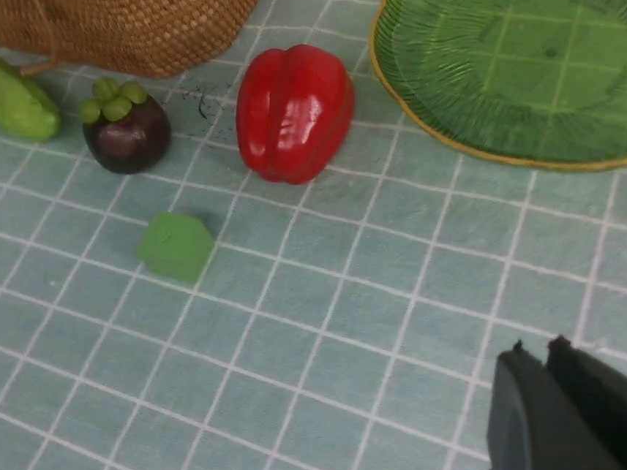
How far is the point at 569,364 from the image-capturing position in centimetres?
10.5

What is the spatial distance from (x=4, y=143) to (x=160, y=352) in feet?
0.830

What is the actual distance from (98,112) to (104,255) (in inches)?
4.07

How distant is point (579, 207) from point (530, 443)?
14.85 inches

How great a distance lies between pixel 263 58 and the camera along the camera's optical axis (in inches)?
17.68

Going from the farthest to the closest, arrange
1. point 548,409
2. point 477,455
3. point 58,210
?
point 58,210
point 477,455
point 548,409

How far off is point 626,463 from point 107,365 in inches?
15.78

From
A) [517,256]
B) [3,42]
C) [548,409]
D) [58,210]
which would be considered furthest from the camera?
[3,42]

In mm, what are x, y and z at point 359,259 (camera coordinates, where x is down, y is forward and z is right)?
(16, 440, 30)

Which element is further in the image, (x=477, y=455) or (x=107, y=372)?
(x=107, y=372)

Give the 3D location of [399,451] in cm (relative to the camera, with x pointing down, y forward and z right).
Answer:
(12.4, 38.3, 4.9)

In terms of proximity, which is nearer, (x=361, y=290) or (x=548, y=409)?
(x=548, y=409)

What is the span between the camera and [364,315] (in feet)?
1.387

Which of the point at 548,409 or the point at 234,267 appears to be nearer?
the point at 548,409

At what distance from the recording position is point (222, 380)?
419mm

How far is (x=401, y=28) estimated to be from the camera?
1.646ft

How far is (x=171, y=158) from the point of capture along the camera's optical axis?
1.676 ft

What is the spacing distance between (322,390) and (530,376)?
1.036 feet

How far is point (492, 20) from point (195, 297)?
0.306 m

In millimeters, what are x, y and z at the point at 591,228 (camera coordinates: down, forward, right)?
(-4, 424, 172)

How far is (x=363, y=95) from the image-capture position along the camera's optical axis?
1.649 feet

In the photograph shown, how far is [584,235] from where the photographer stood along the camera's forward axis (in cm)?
42.2

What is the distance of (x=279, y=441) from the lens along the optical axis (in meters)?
0.396
